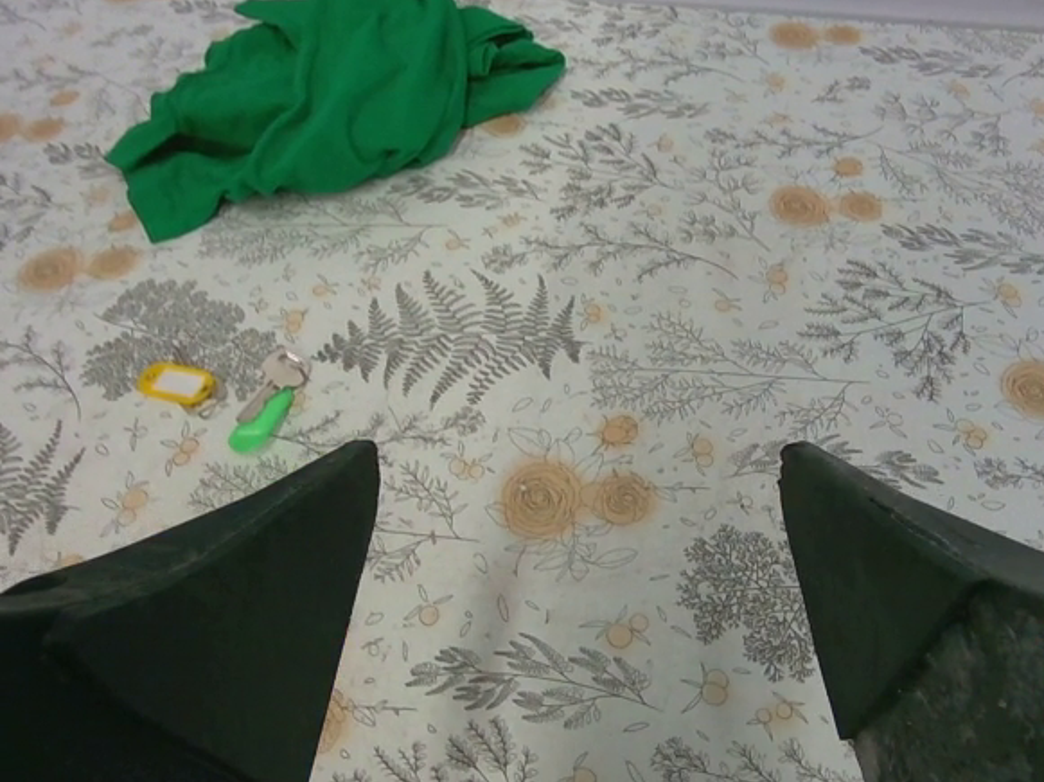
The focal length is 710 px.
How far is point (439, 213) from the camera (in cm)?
47.0
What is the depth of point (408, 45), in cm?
46.8
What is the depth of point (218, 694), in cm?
8.5
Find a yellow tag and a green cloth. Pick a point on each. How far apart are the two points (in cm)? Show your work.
Yellow tag: pixel (166, 382), depth ≈ 39.6 cm
Green cloth: pixel (356, 81), depth ≈ 44.7 cm
Offset in the image plane ≈ 21.2 cm
Depth offset = 44.7 - 39.6 = 5.1 cm
Total distance = sqrt(offset in the image plane^2 + depth offset^2) = sqrt(21.2^2 + 5.1^2) = 21.8 cm
